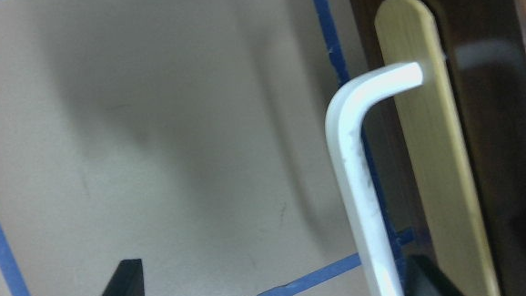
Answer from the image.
the white bent handle at column 379, row 85 sideways correction: 44 mm right
the white bent handle at column 379, row 85 ahead of fingertips along the tool axis: 17 mm
